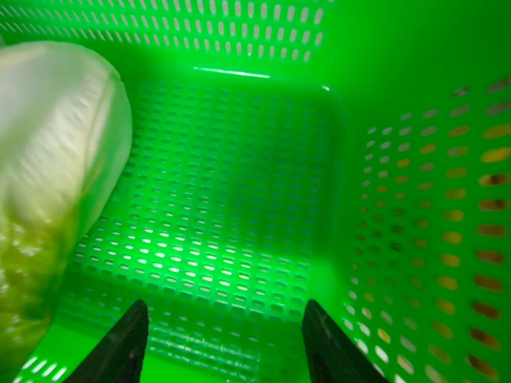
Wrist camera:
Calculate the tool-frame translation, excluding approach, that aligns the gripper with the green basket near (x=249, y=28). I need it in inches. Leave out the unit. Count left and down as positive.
[-0.6, -4.0]
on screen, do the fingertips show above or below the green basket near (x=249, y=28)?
below
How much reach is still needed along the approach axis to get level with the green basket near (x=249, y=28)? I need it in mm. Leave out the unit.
105
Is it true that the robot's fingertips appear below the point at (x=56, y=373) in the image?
no
